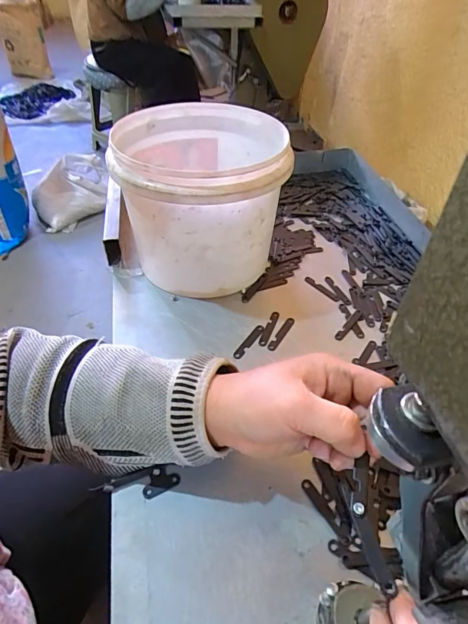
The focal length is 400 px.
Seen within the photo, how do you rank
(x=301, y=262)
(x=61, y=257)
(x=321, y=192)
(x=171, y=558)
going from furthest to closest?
(x=61, y=257) → (x=321, y=192) → (x=301, y=262) → (x=171, y=558)

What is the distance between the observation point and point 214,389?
0.269m

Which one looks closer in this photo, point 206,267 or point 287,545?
point 287,545

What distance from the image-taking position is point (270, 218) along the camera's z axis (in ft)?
1.416

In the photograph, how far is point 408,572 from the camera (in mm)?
174

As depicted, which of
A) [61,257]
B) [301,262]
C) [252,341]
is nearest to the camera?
[252,341]

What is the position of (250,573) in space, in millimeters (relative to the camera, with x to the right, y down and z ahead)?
(11, 176, 270)

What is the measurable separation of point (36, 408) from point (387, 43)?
212.5cm

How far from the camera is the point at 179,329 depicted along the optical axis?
43.2 centimetres

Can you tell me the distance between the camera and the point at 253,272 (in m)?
0.471

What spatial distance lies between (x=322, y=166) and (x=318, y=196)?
110 mm

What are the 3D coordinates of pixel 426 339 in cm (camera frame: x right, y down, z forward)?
(4.3, 0.6, 8.9)

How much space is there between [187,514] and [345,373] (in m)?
0.158

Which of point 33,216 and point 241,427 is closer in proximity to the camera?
point 241,427

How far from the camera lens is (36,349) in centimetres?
32.4

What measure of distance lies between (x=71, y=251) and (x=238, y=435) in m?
1.687

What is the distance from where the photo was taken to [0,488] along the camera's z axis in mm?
493

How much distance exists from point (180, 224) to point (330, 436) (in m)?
0.249

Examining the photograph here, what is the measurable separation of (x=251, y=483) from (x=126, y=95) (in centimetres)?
250.3

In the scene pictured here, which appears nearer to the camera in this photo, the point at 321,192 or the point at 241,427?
the point at 241,427

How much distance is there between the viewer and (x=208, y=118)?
0.482m

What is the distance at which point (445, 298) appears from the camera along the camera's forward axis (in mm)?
81

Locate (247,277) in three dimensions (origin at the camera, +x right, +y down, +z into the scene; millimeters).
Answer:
(15, -40, 467)
